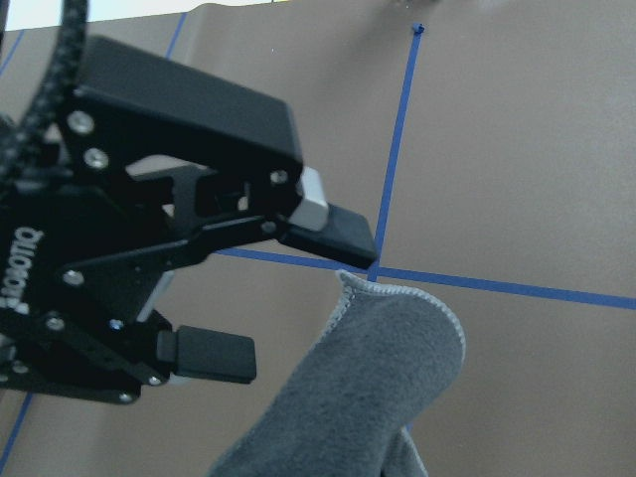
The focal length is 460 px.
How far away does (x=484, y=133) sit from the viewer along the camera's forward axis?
50.7cm

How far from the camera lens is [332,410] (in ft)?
0.577

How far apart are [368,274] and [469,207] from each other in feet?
0.418

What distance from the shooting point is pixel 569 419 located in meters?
0.382

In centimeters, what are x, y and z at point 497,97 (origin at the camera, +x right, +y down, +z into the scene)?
(20.1, -15.7, 51.8)

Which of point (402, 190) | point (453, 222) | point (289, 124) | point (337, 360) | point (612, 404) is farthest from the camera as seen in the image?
point (402, 190)

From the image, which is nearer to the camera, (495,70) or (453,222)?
(453,222)

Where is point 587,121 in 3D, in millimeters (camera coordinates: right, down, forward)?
(278, -119, 475)

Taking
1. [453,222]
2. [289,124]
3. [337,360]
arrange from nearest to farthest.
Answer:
[289,124] < [337,360] < [453,222]

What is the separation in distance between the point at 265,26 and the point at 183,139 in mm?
611

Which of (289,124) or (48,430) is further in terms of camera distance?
(48,430)

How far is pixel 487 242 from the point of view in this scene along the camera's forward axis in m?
0.460

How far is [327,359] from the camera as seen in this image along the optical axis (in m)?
0.197

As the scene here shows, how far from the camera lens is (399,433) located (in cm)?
19.1

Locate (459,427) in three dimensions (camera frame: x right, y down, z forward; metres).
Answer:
(0.124, 0.169, 0.406)

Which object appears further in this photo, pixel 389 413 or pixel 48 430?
pixel 48 430

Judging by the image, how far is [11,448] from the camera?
21.51 inches

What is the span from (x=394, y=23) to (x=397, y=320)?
523mm

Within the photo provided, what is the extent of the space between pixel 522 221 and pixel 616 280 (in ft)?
0.317

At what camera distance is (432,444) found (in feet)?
1.339

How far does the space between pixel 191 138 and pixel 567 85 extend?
486mm

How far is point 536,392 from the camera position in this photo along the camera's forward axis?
0.398 m

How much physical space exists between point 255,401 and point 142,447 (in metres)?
0.139
